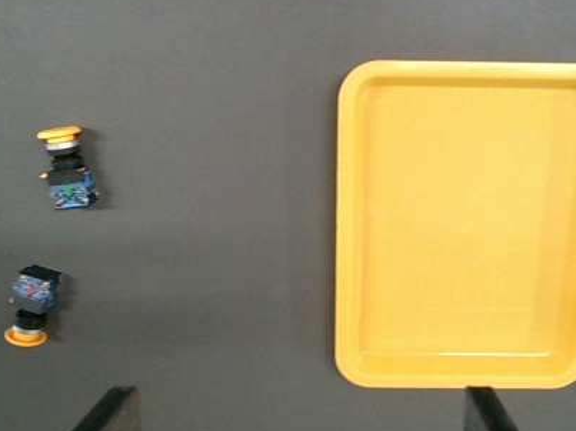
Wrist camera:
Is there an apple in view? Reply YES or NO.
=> NO
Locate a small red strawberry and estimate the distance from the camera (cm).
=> I'd need a view that shows the small red strawberry, and this one doesn't.
